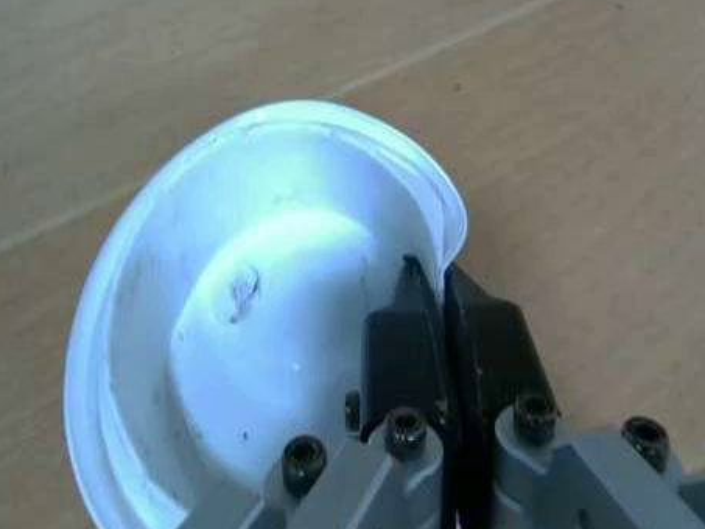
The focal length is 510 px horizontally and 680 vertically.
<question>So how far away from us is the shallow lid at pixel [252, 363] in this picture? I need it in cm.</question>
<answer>about 13.8 cm</answer>
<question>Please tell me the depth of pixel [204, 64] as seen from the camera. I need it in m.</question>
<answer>about 0.170 m</answer>
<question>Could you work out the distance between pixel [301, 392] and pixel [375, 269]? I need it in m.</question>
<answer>about 0.032 m</answer>
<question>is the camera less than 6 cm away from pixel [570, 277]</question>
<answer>no</answer>
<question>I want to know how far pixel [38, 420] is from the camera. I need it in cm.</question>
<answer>about 13.5 cm</answer>
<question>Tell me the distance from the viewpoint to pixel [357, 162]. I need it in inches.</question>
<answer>about 5.6 in</answer>
